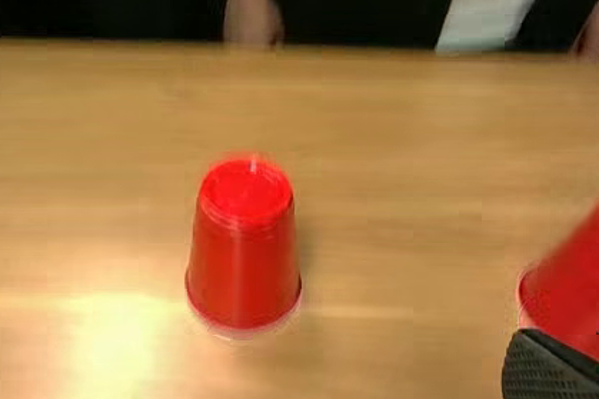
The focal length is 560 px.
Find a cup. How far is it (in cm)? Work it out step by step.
Location: (245, 273)
Edges: (192, 245), (295, 245)
Apparent span = 295 - 192 = 103 px
Actual span ≈ 7.1 cm
Depth = focal length * actual span / apparent span = 560 * 7.1 / 103 = 38.6 cm
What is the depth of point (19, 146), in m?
0.557
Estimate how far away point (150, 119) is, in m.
0.586
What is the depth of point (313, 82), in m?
0.632
